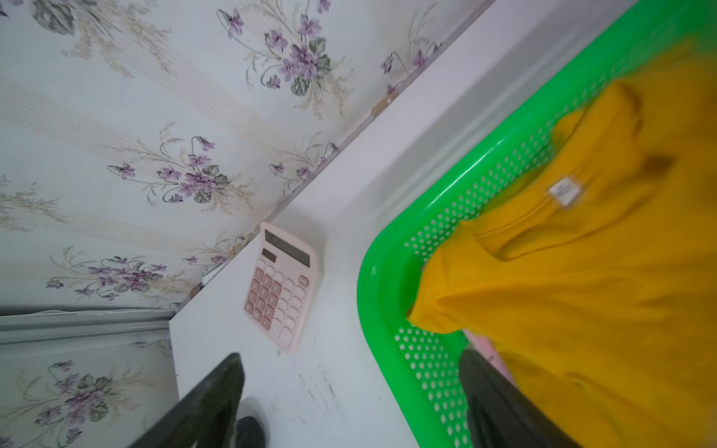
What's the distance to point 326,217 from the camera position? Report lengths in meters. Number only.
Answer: 0.371
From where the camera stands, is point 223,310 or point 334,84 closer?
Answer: point 334,84
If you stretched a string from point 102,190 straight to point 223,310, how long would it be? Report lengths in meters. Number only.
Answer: 0.234
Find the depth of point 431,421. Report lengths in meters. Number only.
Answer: 0.179
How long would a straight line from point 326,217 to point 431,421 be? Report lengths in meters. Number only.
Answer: 0.256
